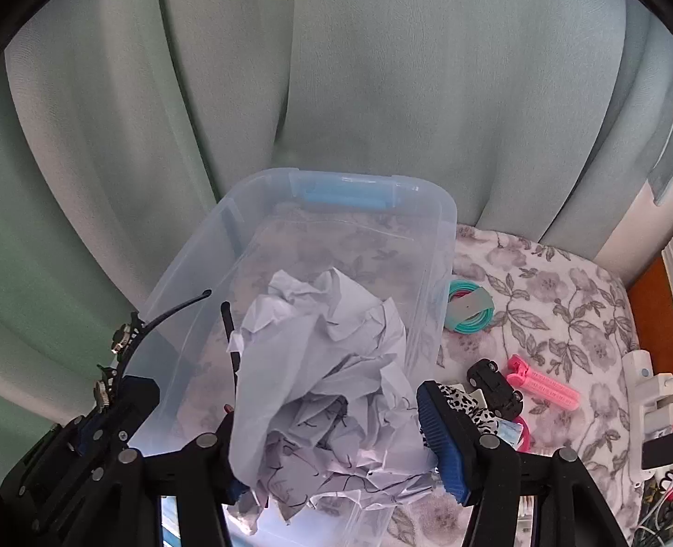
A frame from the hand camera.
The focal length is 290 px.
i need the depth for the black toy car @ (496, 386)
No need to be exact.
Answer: 24 centimeters
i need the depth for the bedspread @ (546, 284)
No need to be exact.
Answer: 33 centimeters
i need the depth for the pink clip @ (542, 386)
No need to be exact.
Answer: 23 centimeters
